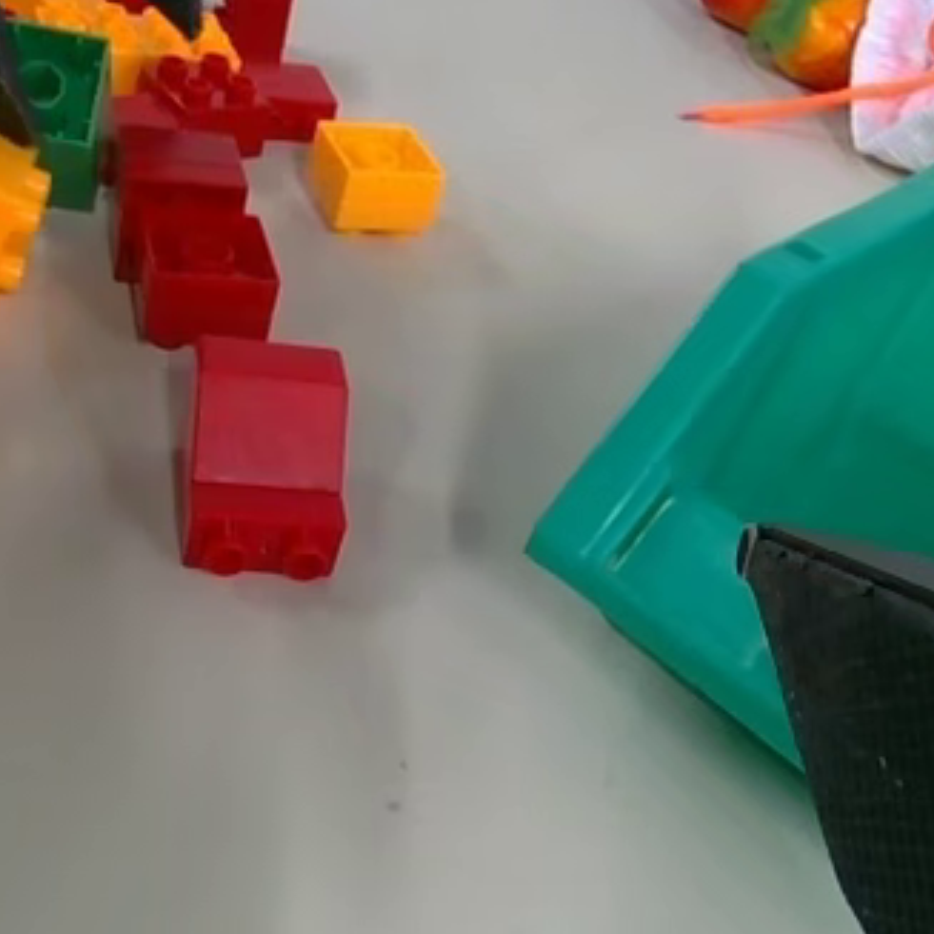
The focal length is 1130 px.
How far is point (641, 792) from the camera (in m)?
0.207
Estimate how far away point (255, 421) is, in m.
0.226
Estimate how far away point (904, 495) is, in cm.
29.5
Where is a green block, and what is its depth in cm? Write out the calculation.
Pixel: (61, 64)
Opposite edges: (57, 28), (87, 209)
Span in the image = √((87 - 57)² + (209 - 28)²) = 183 px
Physical span ≈ 4.5 cm
Distance = focal length · physical span / span in the image = 1130 · 4.5 / 183 = 27.8 cm
